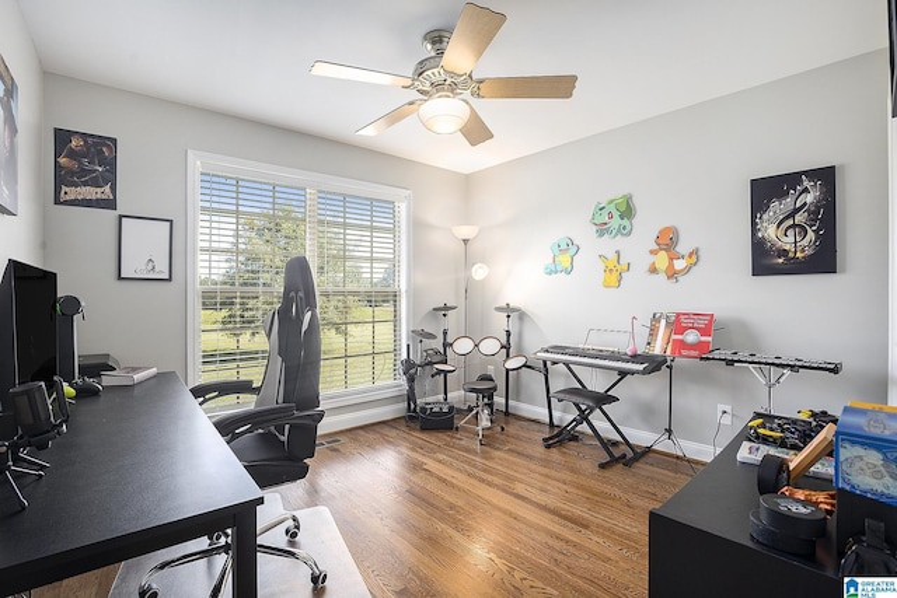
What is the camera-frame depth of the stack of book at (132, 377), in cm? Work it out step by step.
Opposite edges: (100, 376), (155, 375)
True size across the view ≈ 27.2 cm
Size in the image = √((155 − 100)² + (376 − 375)²) = 55 px
Focal length ≈ 440 px
Depth = focal length × true size ÷ size in the image = 440 × 27.2 ÷ 55 = 217.6 cm
